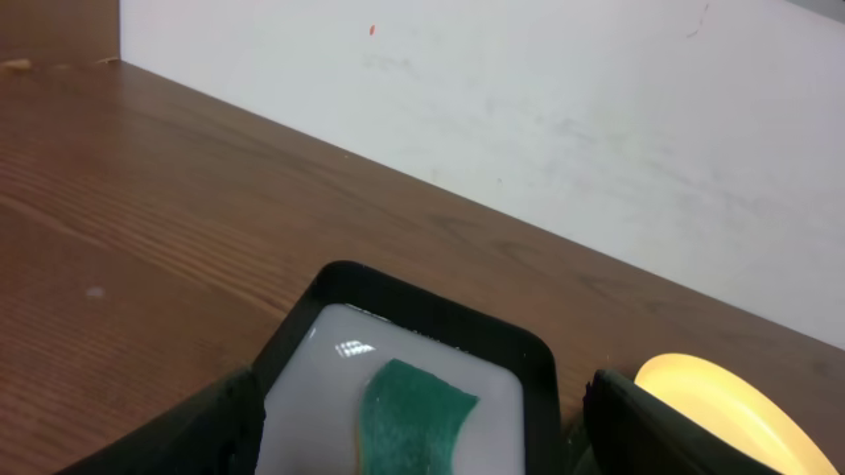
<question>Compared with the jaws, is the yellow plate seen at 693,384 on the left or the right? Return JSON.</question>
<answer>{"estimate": "right"}</answer>
